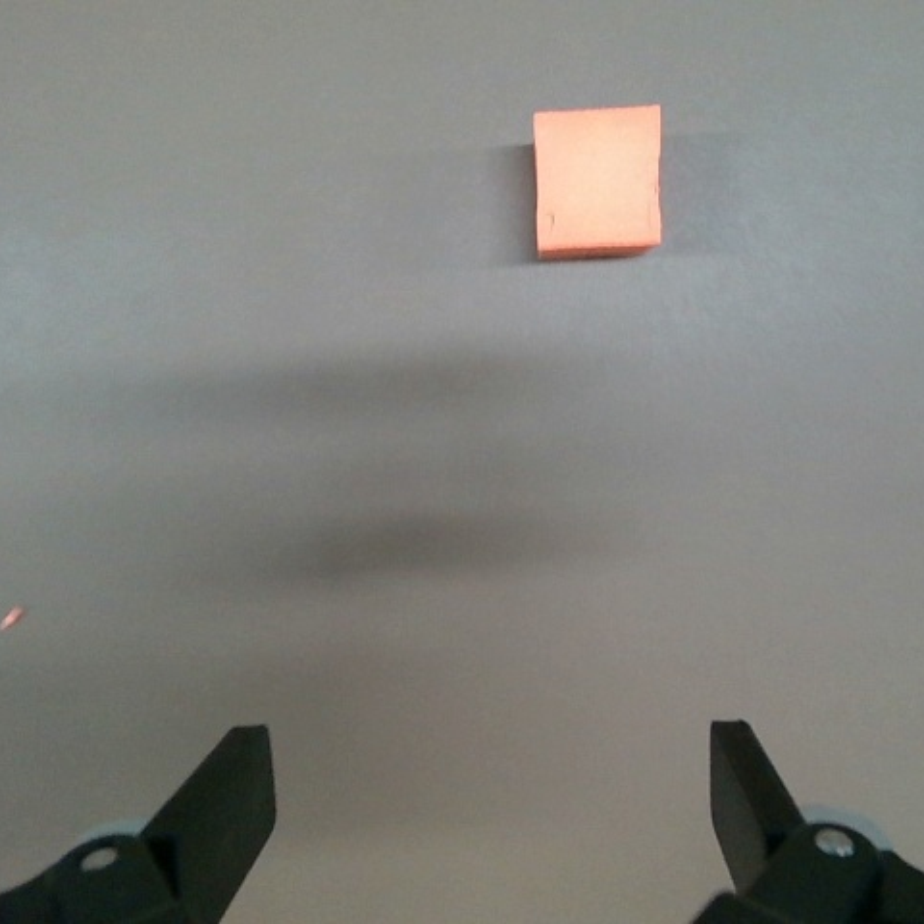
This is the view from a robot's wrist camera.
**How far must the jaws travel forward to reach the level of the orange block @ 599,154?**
approximately 22.9 centimeters

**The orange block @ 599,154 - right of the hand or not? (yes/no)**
yes

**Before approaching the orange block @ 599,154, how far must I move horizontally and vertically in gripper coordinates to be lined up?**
4.2 centimeters right, 18.9 centimeters up

